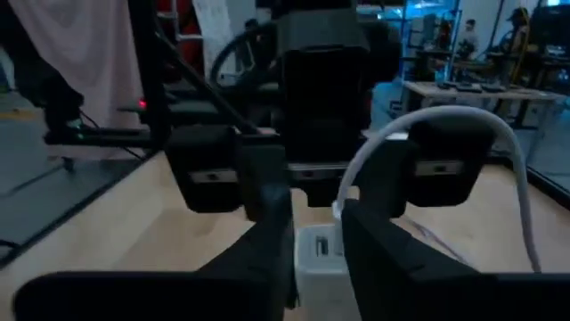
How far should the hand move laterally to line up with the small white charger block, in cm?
right: 0.6
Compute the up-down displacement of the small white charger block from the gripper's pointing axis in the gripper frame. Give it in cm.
down: 3.8
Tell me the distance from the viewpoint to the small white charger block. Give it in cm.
11.5
